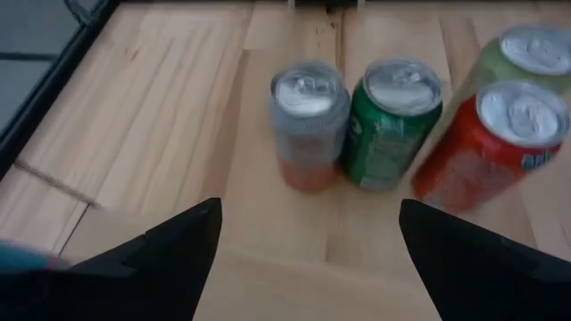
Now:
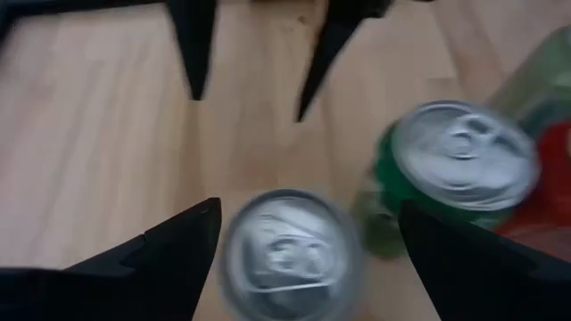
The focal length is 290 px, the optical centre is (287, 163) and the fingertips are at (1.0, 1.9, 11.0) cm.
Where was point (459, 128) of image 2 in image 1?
[401, 73]
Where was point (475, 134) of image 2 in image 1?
[410, 77]
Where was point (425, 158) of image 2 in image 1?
[380, 89]
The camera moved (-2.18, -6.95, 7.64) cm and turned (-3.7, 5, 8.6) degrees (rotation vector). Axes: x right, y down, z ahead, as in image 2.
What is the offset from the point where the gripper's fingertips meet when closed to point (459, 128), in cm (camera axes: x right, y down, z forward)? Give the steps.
Same point in image 1: (401, 73)
Lens distortion: small
With the camera's turn undone = (401, 73) rotated by (3.7, -5, -8.6) degrees = (359, 41)
Shift in x = 359 - 459 = -100 px
Pixels from centre = 359 - 287 = 72 px
Depth = (focal length × move right - pixels from centre × move ahead) / shift = (290 × (-2.18) - 72 × 7.64) / (-100) = (-632.2 - 550.08) / (-100) = -1182.28 / (-100) = 11.8 cm
Right of the camera = (x - centre x) × depth / focal length = (459 - 287) × 11.8 / 290 = 7.0 cm
Down from the camera = (y - centre y) × depth / focal length = (128 - 163) × 11.8 / 290 = -1.4 cm
From the fingertips = (right, down, depth) - fingertips = (7.0, -1.4, 11.8) - (1.0, 1.9, 11.0) = (6.0, -3.3, 0.8) cm
Between the fingers? no
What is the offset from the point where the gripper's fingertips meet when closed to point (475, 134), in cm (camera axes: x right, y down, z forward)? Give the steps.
Same point in image 1: (410, 77)
Lens distortion: small
With the camera's turn undone = (410, 77) rotated by (3.7, -5, -8.6) degrees = (368, 44)
Shift in x = 368 - 475 = -107 px
Pixels from centre = 368 - 287 = 81 px
Depth = (focal length × move right - pixels from centre × move ahead) / shift = (290 × (-2.18) - 81 × 7.64) / (-107) = (-632.2 - 618.84) / (-107) = -1251.04 / (-107) = 11.7 cm
Right of the camera = (x - centre x) × depth / focal length = (475 - 287) × 11.7 / 290 = 7.6 cm
Down from the camera = (y - centre y) × depth / focal length = (134 - 163) × 11.7 / 290 = -1.2 cm
From the fingertips = (right, down, depth) - fingertips = (7.6, -1.2, 11.7) - (1.0, 1.9, 11.0) = (6.6, -3.1, 0.7) cm
Between the fingers? no
